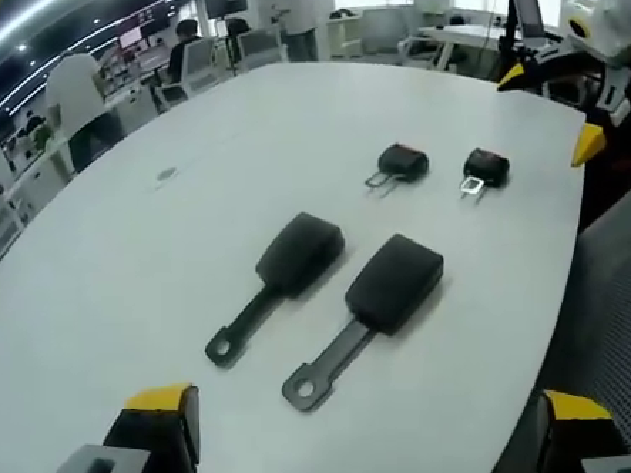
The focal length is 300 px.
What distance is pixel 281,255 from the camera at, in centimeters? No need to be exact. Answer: around 26 centimeters
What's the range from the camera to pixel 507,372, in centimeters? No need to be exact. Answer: around 17 centimeters
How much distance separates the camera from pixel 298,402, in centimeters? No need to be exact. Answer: around 19 centimeters
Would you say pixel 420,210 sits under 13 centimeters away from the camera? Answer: no
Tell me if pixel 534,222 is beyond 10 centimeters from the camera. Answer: yes
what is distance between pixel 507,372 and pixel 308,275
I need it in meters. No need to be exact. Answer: around 0.18 meters
